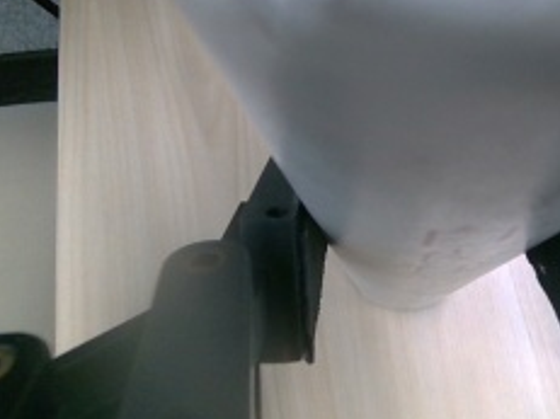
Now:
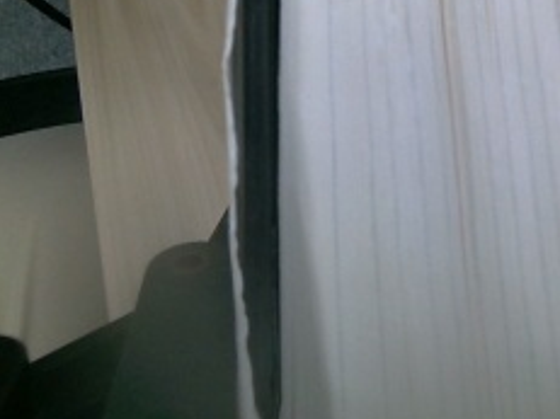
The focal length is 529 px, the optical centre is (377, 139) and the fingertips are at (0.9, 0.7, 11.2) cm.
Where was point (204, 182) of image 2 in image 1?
[181, 187]
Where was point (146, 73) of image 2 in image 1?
[132, 60]
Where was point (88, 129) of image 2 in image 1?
[56, 110]
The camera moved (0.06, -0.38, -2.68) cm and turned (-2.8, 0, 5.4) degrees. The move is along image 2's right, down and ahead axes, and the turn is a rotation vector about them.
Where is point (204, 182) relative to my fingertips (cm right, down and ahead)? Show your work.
In image 1: (181, 187)
Lens distortion: small
Corrected for the turn = (181, 187) rotated by (2.8, 0, -5.4) degrees = (186, 179)
Disparity in x = 186 - 204 = -18 px
Pixels from centre = 186 - 377 = -191 px
Depth = (focal length · move right - pixels from centre · move ahead) / disparity = (529 · 0.06 - (-191) · (-2.68)) / (-18) = (31.74 - 511.88) / (-18) = -480.14 / (-18) = 26.7 cm
Right of the camera = (x - centre x) · depth / focal length = (204 - 377) · 26.7 / 529 = -8.7 cm
Down from the camera = (y - centre y) · depth / focal length = (182 - 139) · 26.7 / 529 = 2.2 cm
Offset = (right, down, depth) - fingertips = (-8.7, 2.2, 26.7) - (0.9, 0.7, 11.2) = (-9.6, 1.5, 15.5) cm
If I closed now, would that point be between the fingertips? no
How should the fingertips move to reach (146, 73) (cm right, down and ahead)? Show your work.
In image 1: (132, 60)
Lens distortion: small
Corrected for the turn = (132, 60) rotated by (2.8, 0, -5.4) degrees = (123, 57)
Disparity in x = 123 - 146 = -23 px
Pixels from centre = 123 - 377 = -254 px
Depth = (focal length · move right - pixels from centre · move ahead) / disparity = (529 · 0.06 - (-254) · (-2.68)) / (-23) = (31.74 - 680.72) / (-23) = -648.98 / (-23) = 28.2 cm
Right of the camera = (x - centre x) · depth / focal length = (146 - 377) · 28.2 / 529 = -12.3 cm
Down from the camera = (y - centre y) · depth / focal length = (73 - 139) · 28.2 / 529 = -3.5 cm
Offset = (right, down, depth) - fingertips = (-12.3, -3.5, 28.2) - (0.9, 0.7, 11.2) = (-13.2, -4.2, 17.0) cm
If I closed now, would that point be between the fingertips? no
